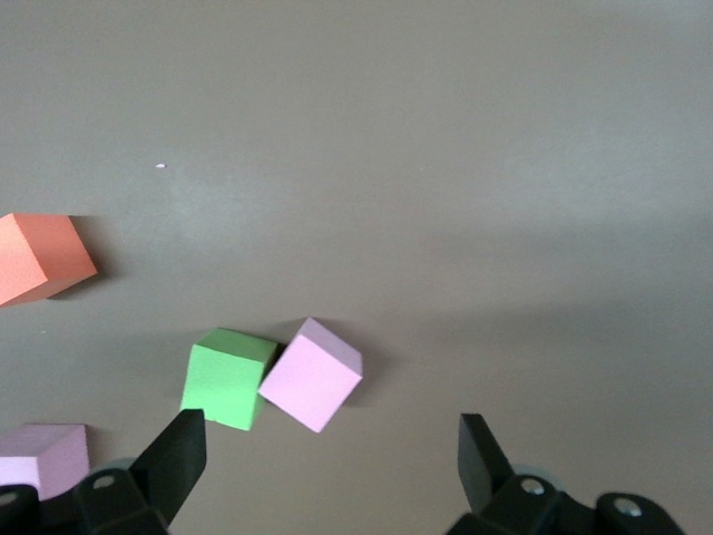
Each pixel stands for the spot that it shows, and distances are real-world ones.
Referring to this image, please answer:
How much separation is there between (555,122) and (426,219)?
0.140 meters

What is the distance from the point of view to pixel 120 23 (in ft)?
1.233

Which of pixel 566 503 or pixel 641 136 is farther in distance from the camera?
pixel 641 136

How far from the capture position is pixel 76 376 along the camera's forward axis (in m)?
0.415

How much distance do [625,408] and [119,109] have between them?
21.24 inches

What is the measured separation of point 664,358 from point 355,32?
0.405 m

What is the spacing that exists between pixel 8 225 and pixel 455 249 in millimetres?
365

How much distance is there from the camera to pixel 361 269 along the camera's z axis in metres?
0.394

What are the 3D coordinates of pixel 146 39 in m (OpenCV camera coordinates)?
(-0.188, -0.205, 0.376)

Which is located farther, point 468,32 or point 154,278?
point 154,278

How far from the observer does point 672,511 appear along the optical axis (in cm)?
41.2

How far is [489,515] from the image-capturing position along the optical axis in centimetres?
8.9

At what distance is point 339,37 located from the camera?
1.220 ft

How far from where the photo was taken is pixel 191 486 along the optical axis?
140 millimetres

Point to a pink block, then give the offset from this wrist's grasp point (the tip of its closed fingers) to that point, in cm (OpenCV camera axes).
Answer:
(312, 373), offset (-2.7, 1.8, 17.7)

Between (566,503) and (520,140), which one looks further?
(520,140)

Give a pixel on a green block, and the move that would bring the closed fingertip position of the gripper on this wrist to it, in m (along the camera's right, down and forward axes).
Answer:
(228, 377), offset (-0.095, 0.022, 0.183)

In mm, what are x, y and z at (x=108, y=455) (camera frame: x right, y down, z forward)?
(-249, 181, 423)

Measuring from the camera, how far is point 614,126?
37.3 centimetres
